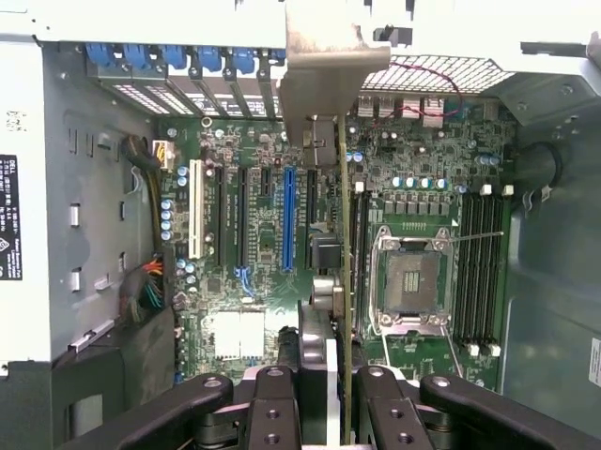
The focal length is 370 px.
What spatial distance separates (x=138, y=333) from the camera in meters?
0.250

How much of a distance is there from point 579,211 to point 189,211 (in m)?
0.307

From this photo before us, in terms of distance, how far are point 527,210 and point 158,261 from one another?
1.056ft

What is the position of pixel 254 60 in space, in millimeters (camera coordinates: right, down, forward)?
(-26, -98, 213)

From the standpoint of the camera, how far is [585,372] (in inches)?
9.92

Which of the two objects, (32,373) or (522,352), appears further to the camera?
(522,352)

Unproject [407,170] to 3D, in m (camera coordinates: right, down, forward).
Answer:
(0.097, -0.054, 0.335)

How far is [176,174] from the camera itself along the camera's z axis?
1.076 ft

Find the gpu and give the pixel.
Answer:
[344,273]

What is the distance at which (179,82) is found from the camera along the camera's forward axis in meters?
0.230

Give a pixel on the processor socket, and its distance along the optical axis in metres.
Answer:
(410, 280), 0.343 metres

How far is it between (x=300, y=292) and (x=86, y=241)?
0.598 feet

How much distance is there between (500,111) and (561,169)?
0.081 meters

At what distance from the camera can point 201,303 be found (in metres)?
0.338

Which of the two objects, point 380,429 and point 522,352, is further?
point 522,352

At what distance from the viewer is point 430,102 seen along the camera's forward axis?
0.990ft

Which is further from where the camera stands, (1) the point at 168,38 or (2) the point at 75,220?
(2) the point at 75,220

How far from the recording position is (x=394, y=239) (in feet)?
1.102

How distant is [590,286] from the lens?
0.248 meters
